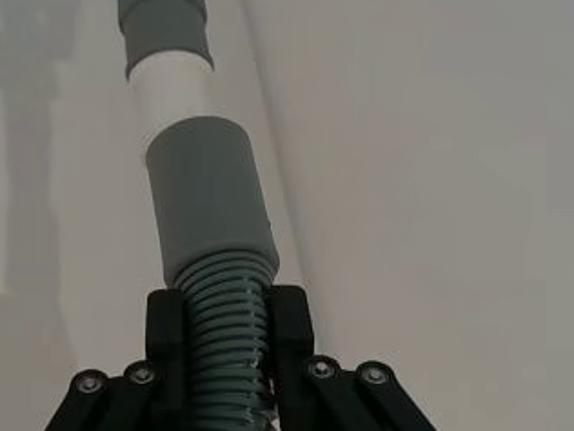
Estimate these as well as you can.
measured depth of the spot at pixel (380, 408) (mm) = 140
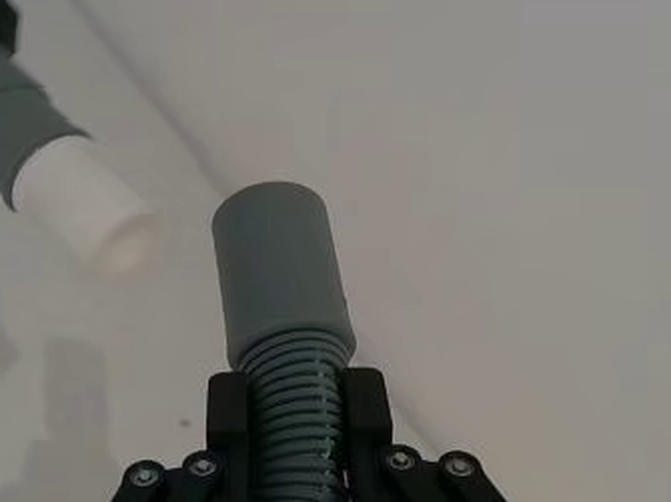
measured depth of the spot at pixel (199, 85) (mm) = 513
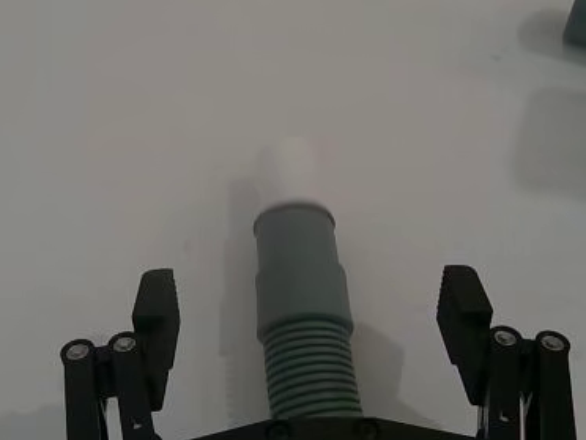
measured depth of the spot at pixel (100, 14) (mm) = 269
